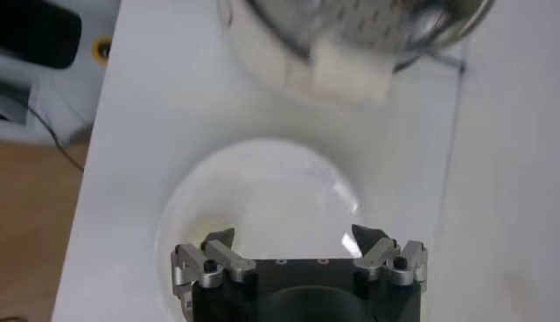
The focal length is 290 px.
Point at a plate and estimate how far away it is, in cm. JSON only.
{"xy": [267, 189], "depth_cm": 43.5}
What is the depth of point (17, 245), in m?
1.021
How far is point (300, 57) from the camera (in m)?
0.292
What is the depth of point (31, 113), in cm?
78.5
